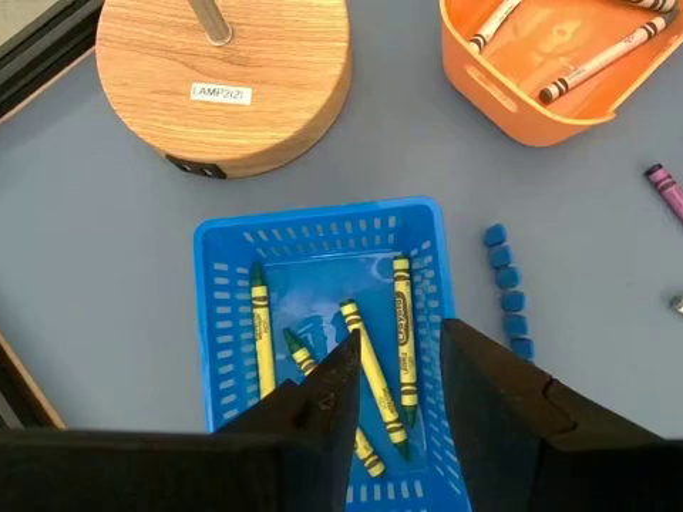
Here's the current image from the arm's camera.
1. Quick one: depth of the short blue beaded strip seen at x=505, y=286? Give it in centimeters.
24.8 cm
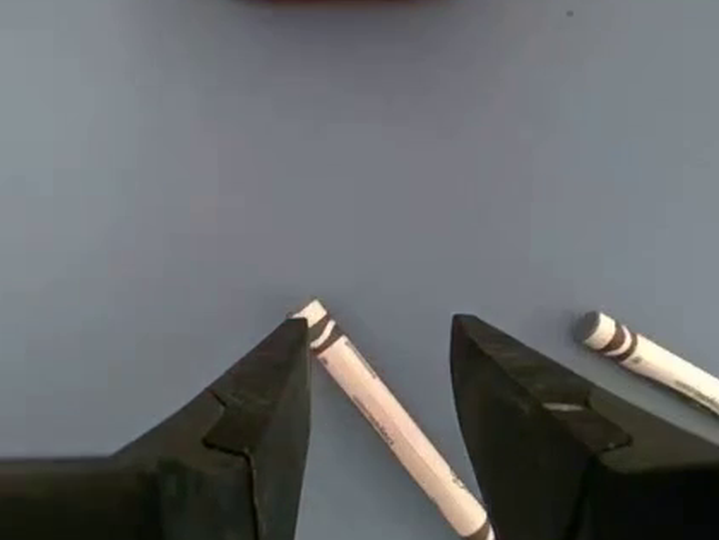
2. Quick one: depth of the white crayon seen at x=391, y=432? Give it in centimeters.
13.6 cm
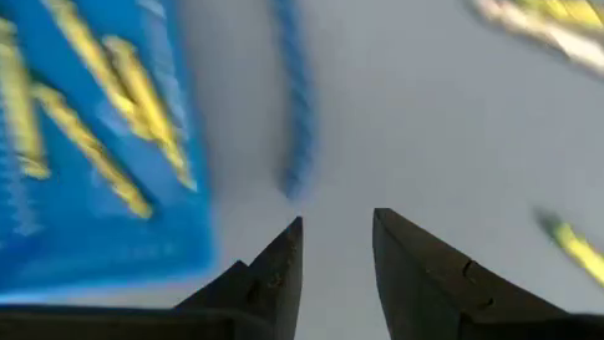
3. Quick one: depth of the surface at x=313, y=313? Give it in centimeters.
21.9 cm
